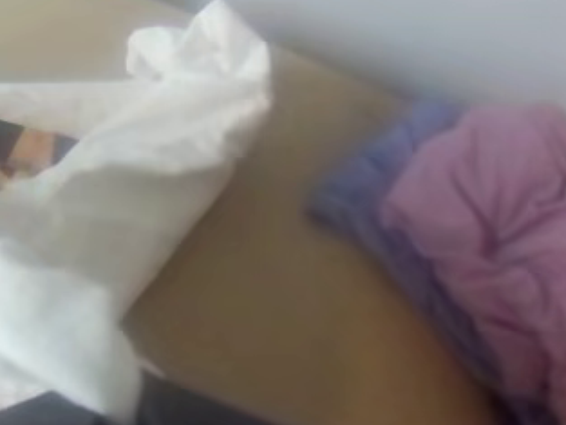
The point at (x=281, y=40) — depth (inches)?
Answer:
30 inches.
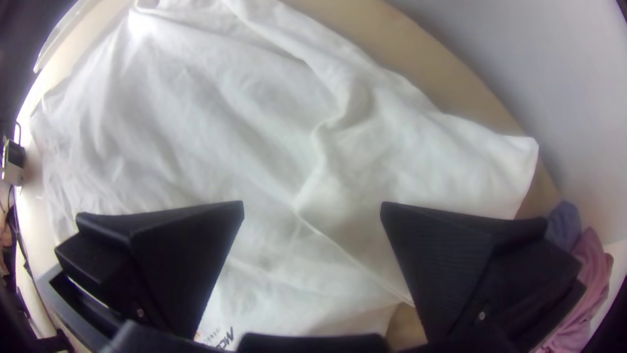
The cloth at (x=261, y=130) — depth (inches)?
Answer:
7 inches.
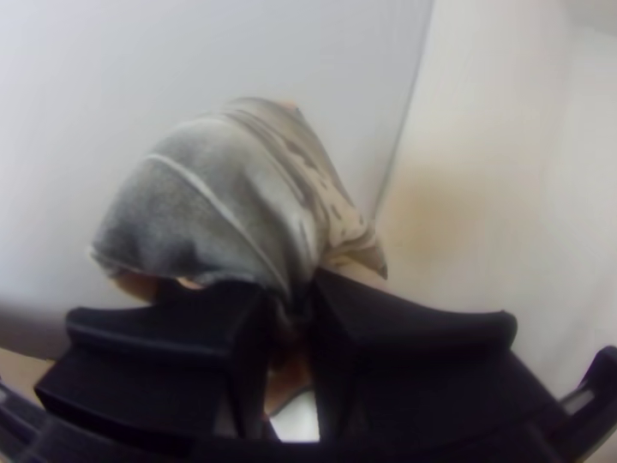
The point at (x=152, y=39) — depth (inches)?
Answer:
13 inches.
